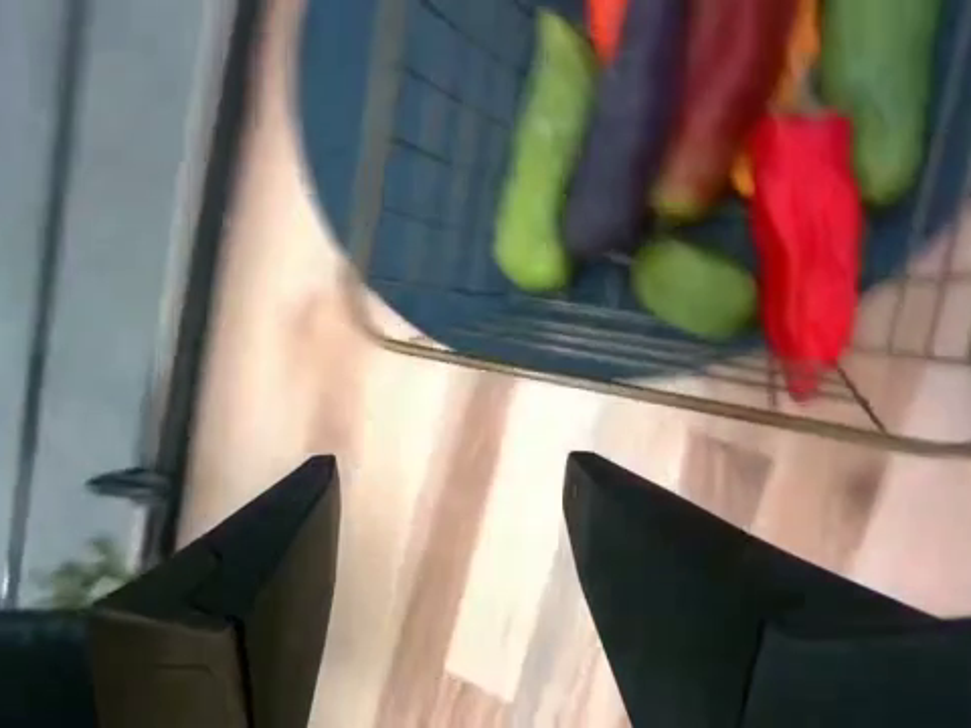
Give me the longest visible dimension of the red pepper at (810, 223). (in centimeters) Answer in JSON. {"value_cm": 11.6}
How far does the cucumber at (880, 31) sit from the red pepper at (810, 223), in centimeters? Answer in JSON. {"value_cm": 7.7}
